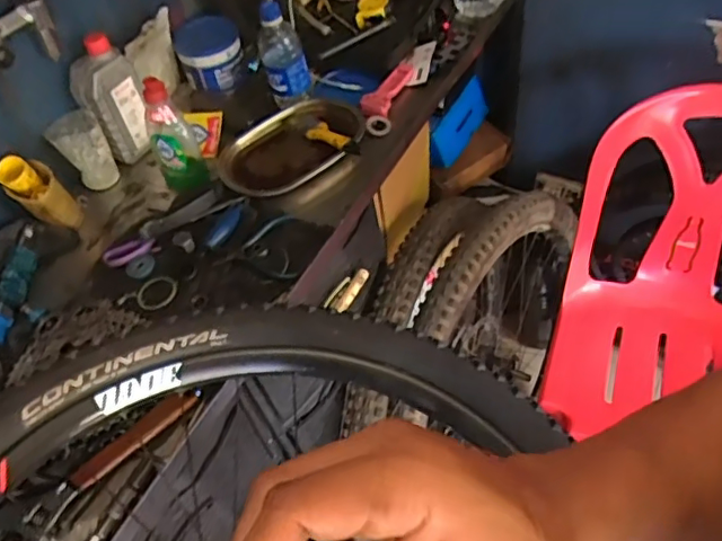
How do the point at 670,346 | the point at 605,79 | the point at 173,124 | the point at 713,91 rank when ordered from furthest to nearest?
the point at 605,79 → the point at 670,346 → the point at 713,91 → the point at 173,124

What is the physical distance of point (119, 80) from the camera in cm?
89.5

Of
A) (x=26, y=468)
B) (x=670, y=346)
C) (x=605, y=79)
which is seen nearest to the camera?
(x=26, y=468)

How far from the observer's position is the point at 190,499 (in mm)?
719

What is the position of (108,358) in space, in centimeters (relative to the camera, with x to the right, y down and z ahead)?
(-24.4, 8.6, 61.8)

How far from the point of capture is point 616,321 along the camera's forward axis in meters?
1.174

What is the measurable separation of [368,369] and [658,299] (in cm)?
74.5

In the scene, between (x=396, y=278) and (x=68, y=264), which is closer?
(x=68, y=264)

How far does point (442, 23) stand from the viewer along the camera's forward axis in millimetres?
1078

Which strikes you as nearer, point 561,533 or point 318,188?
point 561,533

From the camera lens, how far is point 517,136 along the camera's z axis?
4.585ft

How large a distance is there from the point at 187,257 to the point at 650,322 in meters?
0.842

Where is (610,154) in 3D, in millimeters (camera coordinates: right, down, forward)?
(435, -201, 1084)

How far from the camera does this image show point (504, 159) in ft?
4.700

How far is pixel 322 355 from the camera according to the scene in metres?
0.662

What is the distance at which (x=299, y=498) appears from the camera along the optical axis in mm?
202

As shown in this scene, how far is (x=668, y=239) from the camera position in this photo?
1119 mm

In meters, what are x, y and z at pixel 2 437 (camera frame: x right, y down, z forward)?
(-0.319, 0.149, 0.570)

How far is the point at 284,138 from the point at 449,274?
0.321 meters

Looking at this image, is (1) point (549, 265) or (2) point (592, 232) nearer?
(2) point (592, 232)

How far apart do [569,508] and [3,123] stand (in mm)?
858

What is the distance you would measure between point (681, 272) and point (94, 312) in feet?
3.249

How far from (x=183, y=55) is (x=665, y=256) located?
0.910 metres
